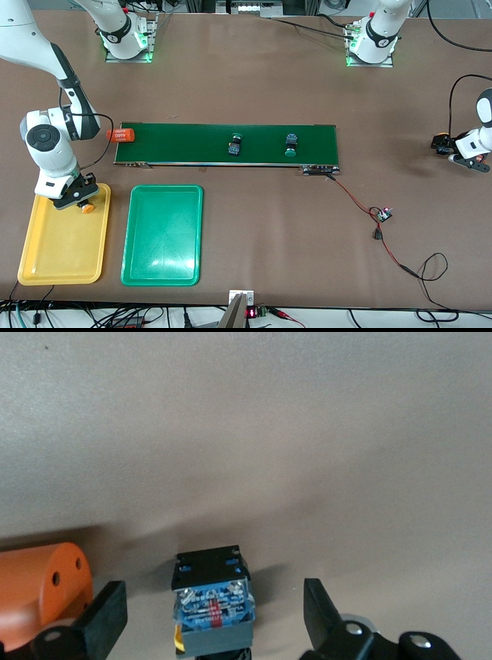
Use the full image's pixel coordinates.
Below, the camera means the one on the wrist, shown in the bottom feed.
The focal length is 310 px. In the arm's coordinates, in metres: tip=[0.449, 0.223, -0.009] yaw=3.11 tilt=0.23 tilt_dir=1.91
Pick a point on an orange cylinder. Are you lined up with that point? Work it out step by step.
Orange cylinder: at (23, 583)
Where the gripper would land: (216, 588)
Error right in the picture ≈ -0.075 m
Error up in the picture ≈ 0.032 m
Picture right, in the arm's axes = (cos(yaw), sin(yaw)) = (cos(3.11), sin(3.11)) = (-1.000, 0.032)
Picture up, in the arm's axes = (-sin(yaw), cos(yaw)) = (-0.032, -1.000)
Move = error right * picture right + error up * picture up = -0.075 * (-1.000, 0.032) + 0.032 * (-0.032, -1.000) = (0.074, -0.034) m
Goal = tip + move = (0.449, 0.223) + (0.074, -0.034) = (0.523, 0.189) m
Distance to move = sqrt(0.074^2 + (-0.034)^2) = 0.081 m
Lined up (within 0.02 m)? 0.081 >= 0.02, so no
